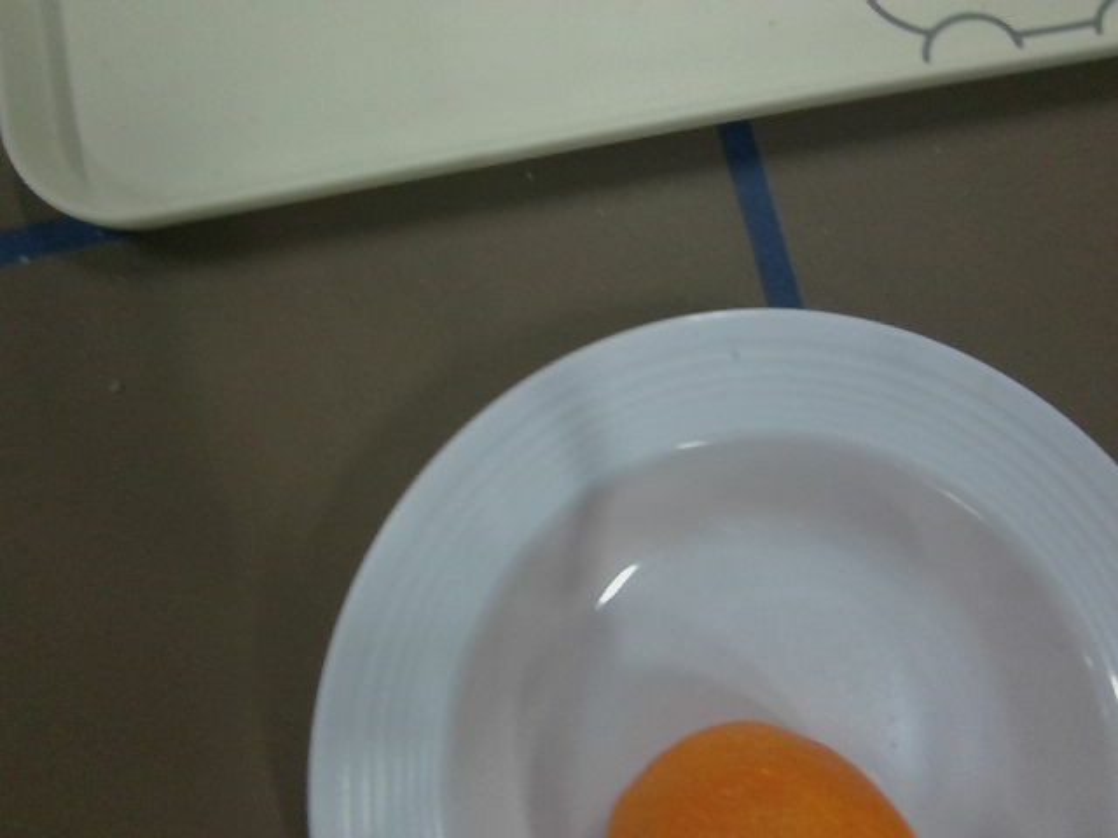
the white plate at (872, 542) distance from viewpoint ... 0.201 m
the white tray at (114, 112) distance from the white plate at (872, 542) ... 0.231 m
